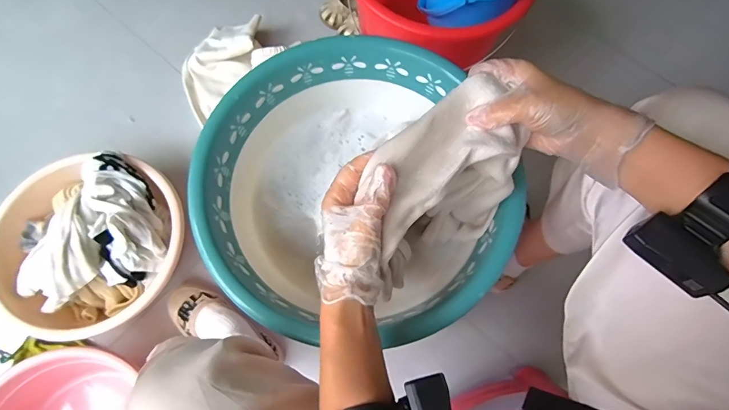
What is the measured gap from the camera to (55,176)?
77.7 cm

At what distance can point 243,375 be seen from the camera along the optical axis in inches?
12.41

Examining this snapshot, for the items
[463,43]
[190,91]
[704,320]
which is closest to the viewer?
[704,320]

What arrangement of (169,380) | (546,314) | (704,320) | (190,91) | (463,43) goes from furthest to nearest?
(190,91) > (546,314) > (463,43) > (704,320) > (169,380)

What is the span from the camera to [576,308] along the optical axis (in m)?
0.45

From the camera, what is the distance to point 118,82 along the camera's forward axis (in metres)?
0.92

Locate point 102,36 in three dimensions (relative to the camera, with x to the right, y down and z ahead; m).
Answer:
(-0.659, -0.424, 0.980)

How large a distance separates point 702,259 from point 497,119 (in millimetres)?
187

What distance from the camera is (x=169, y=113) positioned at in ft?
2.98

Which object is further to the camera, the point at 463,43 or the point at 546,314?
the point at 546,314

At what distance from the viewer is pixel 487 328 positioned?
778 mm

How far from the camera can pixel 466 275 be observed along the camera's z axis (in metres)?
0.43

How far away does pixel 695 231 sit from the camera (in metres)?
0.30

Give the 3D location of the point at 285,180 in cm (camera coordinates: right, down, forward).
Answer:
(-11.1, -3.5, 54.5)

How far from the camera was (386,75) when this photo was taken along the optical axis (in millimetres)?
529

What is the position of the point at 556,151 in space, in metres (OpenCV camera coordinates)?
(0.172, -0.048, 0.348)

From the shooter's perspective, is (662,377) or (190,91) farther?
(190,91)

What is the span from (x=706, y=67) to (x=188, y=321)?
1.52 metres

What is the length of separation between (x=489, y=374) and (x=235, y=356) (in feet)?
1.95

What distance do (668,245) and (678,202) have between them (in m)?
0.04

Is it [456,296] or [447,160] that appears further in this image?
[456,296]

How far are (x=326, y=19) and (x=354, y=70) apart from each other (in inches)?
20.72

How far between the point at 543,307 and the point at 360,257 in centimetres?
59.2
